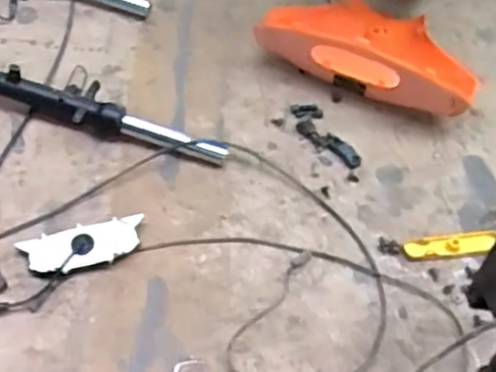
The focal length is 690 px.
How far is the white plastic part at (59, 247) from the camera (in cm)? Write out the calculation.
Edges: (14, 248), (144, 216)
Real size ≈ 15.8 cm
Size in the image = sqrt((144 - 14)^2 + (248 - 216)^2) = 134 px
Depth = focal length * real size / size in the image = 690 * 15.8 / 134 = 81.4 cm
